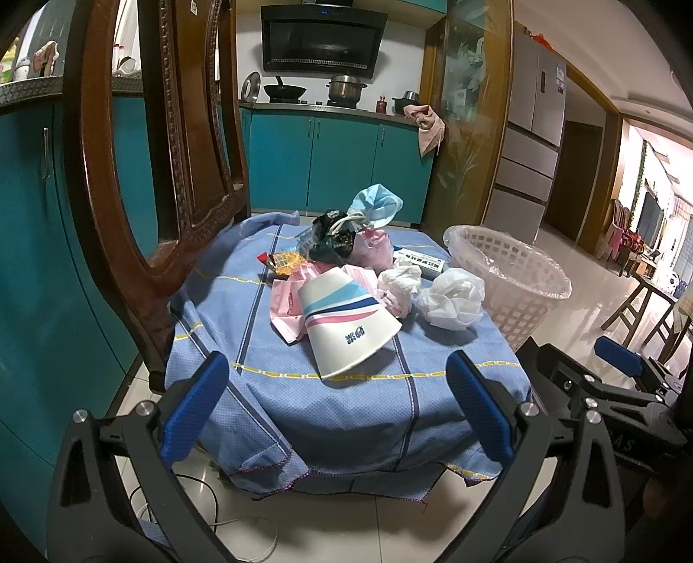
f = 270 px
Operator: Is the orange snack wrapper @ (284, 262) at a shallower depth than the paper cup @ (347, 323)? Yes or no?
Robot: no
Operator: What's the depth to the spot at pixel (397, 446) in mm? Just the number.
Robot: 225
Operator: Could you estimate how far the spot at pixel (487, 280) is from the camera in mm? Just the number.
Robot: 365
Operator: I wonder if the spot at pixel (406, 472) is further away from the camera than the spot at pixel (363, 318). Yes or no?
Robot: yes
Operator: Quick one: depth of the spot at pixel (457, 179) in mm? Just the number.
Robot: 1359
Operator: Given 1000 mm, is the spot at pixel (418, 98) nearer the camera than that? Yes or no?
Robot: no
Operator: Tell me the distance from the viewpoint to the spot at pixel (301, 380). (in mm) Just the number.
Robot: 232
